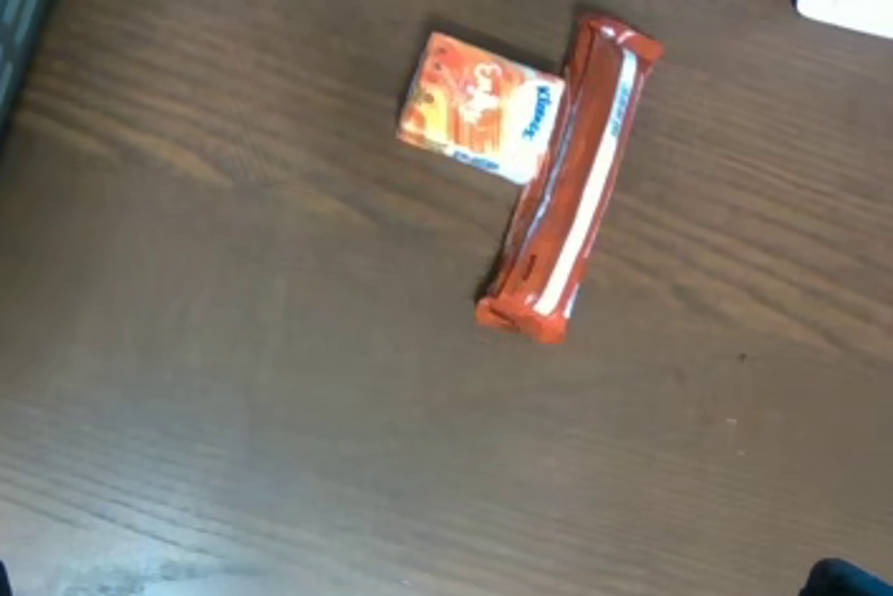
Q1. For a two-finger grasp, how wide is the orange snack packet at column 480, row 102? Answer in inches.
A1. About 3.0 inches, judging by the image.

Q2. For this image, determine the depth of the red-orange packet at column 525, row 304. Answer in inches.
A2. About 16.5 inches.

Q3. How far is the orange snack packet at column 480, row 102 from where the picture was taken? Answer in inches.
A3. It's roughly 16.4 inches from the lens.

